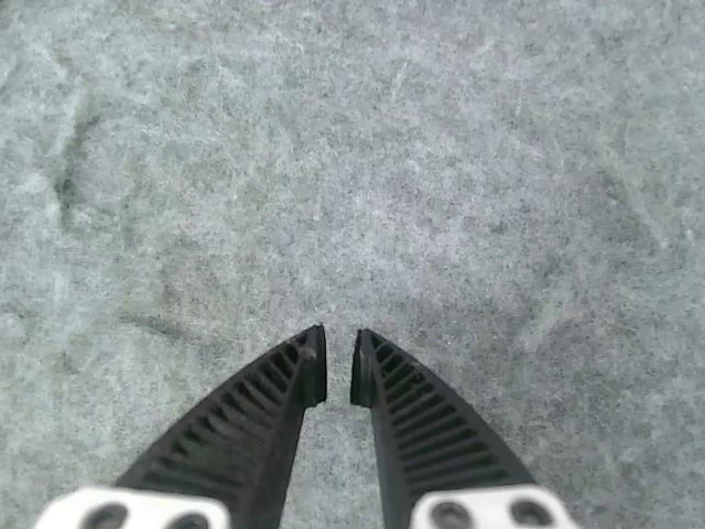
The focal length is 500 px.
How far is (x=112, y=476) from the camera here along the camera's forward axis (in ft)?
0.495

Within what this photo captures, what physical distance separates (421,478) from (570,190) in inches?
4.75

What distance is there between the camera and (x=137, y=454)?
0.152 meters

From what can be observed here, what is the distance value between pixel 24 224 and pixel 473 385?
15.9cm

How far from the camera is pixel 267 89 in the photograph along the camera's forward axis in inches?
7.10

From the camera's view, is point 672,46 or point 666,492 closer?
point 666,492

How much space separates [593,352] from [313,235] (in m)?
0.097

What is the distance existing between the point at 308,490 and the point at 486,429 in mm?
75

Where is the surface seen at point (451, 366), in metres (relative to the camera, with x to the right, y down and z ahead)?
(0.028, 0.032, 0.157)

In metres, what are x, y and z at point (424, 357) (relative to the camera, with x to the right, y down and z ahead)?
(0.020, 0.029, 0.157)

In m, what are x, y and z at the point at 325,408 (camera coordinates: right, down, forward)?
(-0.012, 0.044, 0.154)

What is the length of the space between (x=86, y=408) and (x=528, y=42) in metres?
0.196

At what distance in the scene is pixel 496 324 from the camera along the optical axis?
0.159 meters

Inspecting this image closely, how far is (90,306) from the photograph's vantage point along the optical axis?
16.3cm

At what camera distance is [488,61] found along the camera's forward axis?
181mm

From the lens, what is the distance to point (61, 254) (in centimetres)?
16.7

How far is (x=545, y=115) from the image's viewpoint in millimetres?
176

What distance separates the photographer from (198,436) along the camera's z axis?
91 millimetres

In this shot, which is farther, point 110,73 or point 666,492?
point 110,73

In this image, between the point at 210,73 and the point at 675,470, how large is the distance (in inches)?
7.94
